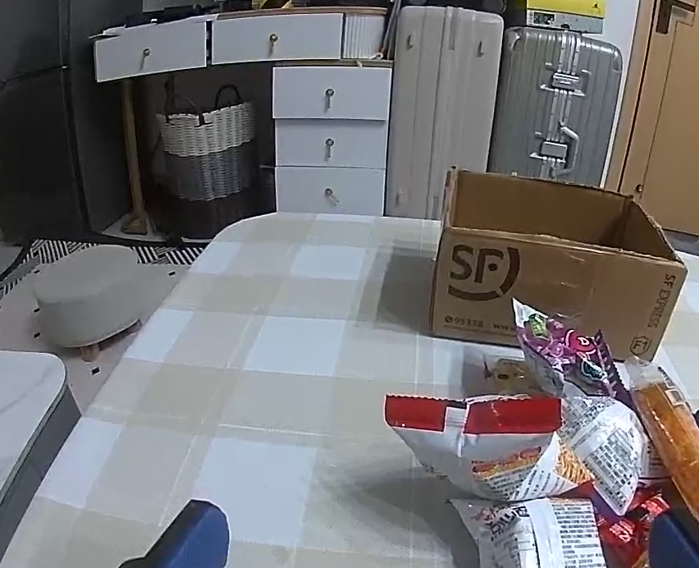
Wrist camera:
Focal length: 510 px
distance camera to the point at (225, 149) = 1.88 metres.
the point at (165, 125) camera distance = 1.85 metres.
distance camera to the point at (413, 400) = 0.26 metres.
